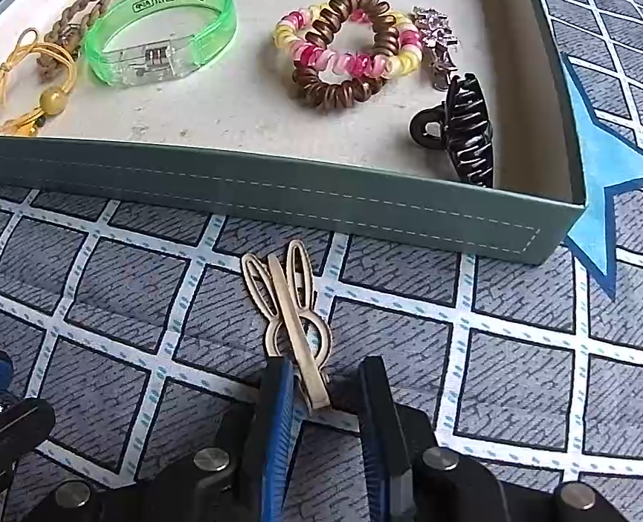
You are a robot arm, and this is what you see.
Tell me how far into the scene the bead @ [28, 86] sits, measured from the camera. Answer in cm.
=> 19.4
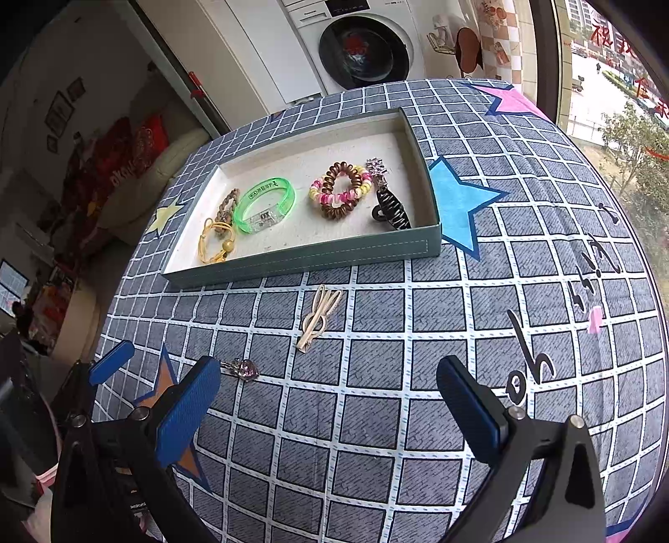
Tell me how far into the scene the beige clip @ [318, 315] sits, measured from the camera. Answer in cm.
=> 19.4
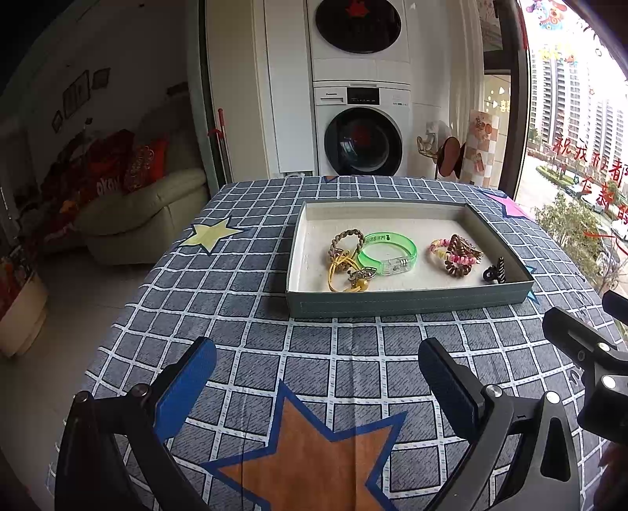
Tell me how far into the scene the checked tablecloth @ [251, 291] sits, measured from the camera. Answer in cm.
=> 27.5
